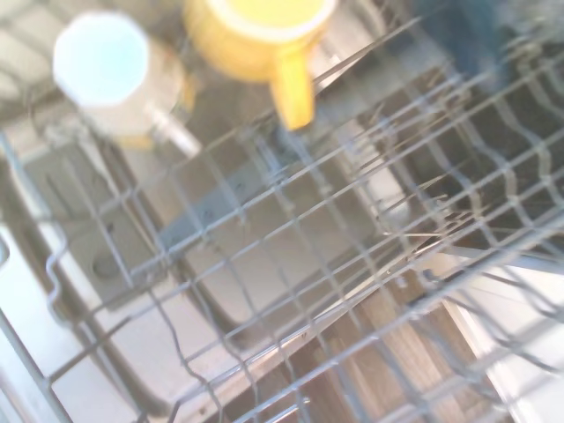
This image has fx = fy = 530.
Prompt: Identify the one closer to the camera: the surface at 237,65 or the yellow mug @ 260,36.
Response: The yellow mug @ 260,36

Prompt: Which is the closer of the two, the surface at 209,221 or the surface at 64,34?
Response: The surface at 64,34

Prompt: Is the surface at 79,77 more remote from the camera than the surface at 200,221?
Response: No

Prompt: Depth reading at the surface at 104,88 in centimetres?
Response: About 31.7 cm

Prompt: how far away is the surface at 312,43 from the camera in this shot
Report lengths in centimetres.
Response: About 33.4 cm

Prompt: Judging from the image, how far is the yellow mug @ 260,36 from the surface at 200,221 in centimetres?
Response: About 16.3 cm

